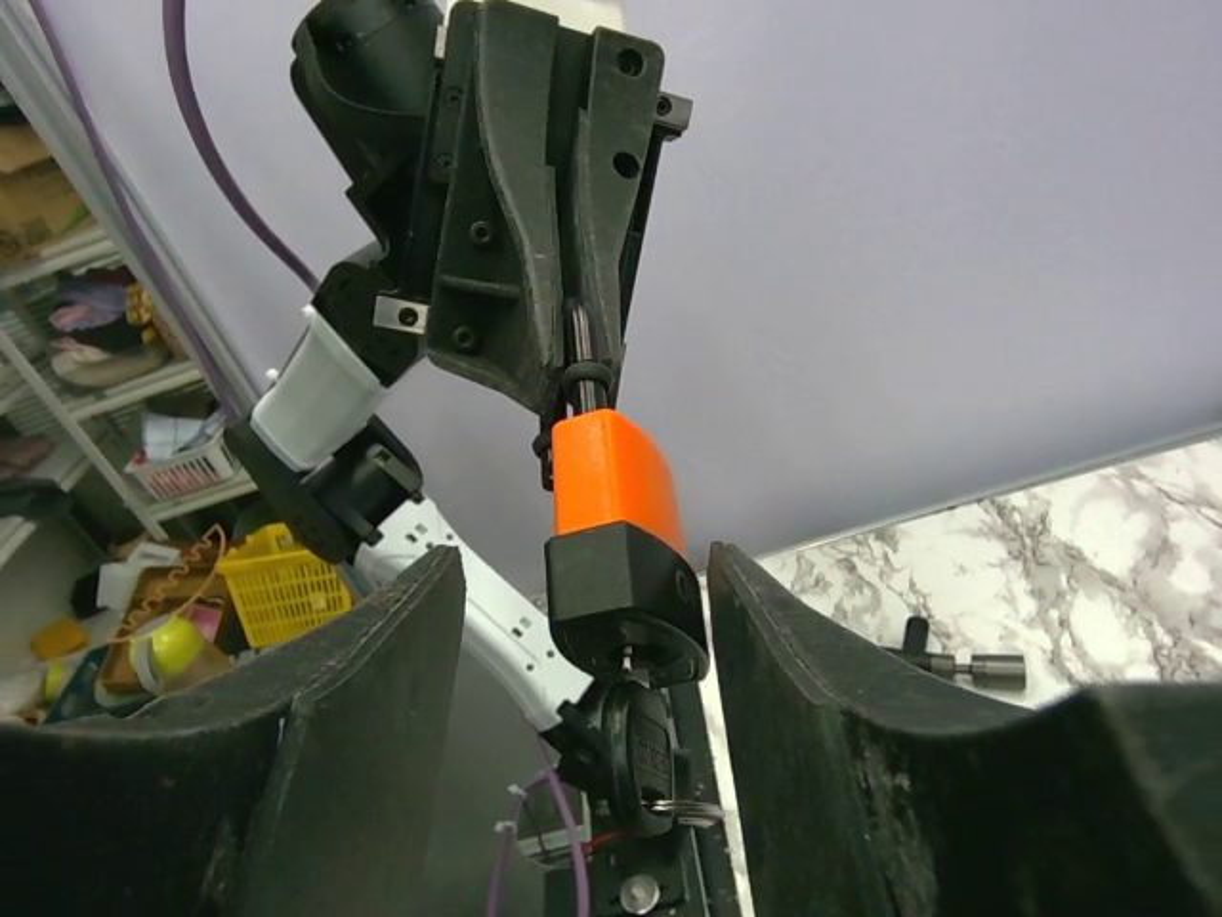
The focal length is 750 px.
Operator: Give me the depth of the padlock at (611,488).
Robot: Approx. 13.0 centimeters
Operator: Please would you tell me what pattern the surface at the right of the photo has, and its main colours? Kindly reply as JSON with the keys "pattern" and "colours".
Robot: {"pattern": "marble", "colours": ["white", "grey"]}
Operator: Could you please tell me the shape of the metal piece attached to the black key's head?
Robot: A ring
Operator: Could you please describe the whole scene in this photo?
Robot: A black and white robot arm with a dark gripper is in front of a pale lavender-grey panel, and an orange and black lock-like object with a key in it is in the middle of the view. The dark jaws of the camera's own gripper frame the object from below on both sides. Shelves and baskets of assorted items are on the left, and a marble-patterned surface is on the right.
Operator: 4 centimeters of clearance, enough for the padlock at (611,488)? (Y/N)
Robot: Y
